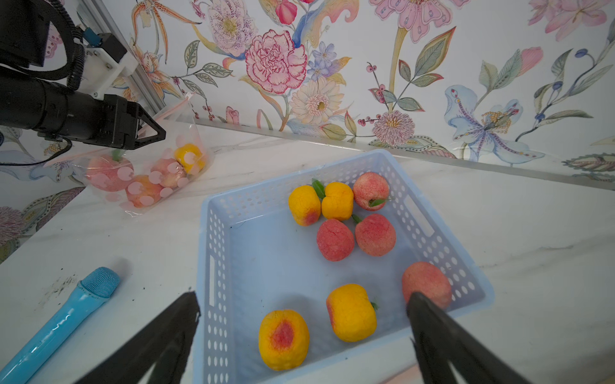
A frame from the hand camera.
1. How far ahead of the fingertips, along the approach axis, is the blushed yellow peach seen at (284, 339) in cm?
8.5 centimeters.
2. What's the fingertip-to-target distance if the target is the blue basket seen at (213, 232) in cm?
28.9 centimeters.
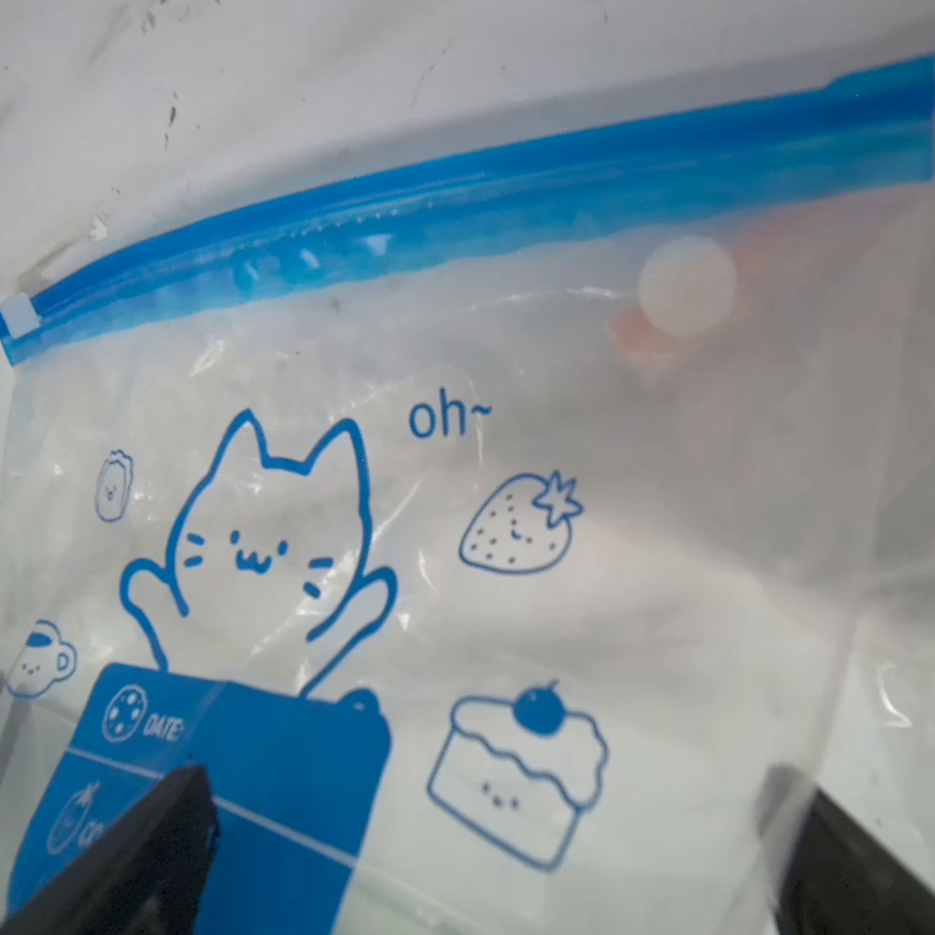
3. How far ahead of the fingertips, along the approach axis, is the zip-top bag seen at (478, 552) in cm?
5.2 centimeters.
